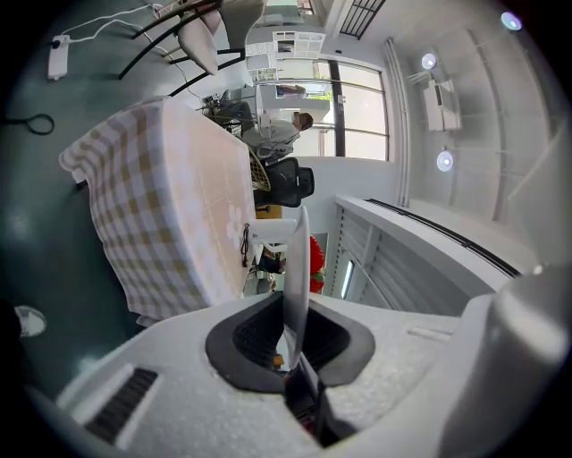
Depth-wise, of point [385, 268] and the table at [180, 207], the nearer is the table at [180, 207].
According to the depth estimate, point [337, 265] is 4.81 m from the camera.
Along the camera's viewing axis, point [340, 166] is 3.69 m out.
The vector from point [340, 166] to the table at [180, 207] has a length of 4.30 m.
